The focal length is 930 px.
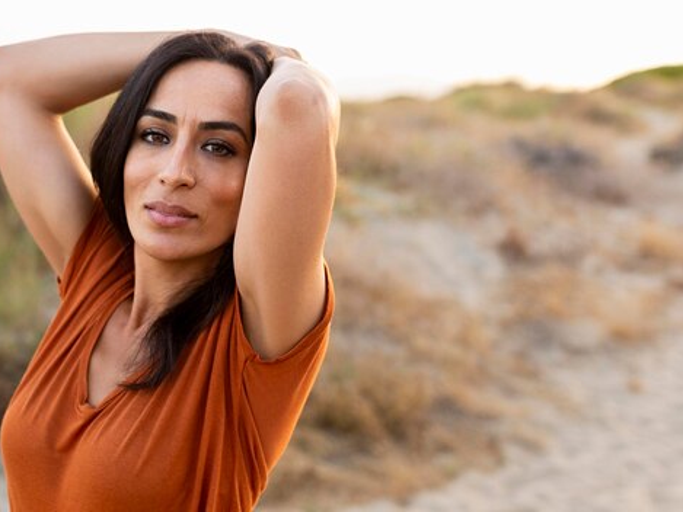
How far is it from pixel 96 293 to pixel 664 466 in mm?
4883

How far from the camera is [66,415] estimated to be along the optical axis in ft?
5.43

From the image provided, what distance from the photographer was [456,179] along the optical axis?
10.3 metres

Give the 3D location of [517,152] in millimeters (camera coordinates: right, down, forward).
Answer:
(2668, -1577, 14163)

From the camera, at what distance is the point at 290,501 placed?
4.96 meters

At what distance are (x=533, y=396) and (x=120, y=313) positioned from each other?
535 centimetres

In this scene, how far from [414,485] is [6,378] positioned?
91.5 inches

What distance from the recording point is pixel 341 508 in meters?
5.00

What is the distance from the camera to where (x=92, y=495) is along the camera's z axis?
1557mm

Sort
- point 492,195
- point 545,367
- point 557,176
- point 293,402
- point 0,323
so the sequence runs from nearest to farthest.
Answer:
point 293,402, point 0,323, point 545,367, point 492,195, point 557,176

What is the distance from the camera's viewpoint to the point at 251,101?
1.69 m

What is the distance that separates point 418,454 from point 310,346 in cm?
425

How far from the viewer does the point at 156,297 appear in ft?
5.90

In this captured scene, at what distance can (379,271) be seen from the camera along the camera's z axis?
747 cm

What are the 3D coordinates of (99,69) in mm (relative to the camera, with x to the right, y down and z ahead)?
(-522, -404, 2005)

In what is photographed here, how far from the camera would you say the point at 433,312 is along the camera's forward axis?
24.1 feet

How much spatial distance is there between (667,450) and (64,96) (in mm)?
5205

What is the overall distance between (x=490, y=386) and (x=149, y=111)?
5.35 meters

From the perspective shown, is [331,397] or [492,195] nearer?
[331,397]

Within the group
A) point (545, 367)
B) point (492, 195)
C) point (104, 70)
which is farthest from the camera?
point (492, 195)

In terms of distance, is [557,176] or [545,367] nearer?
[545,367]

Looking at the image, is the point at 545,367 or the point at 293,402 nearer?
the point at 293,402

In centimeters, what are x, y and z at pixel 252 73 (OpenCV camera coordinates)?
(-16, -33, 170)
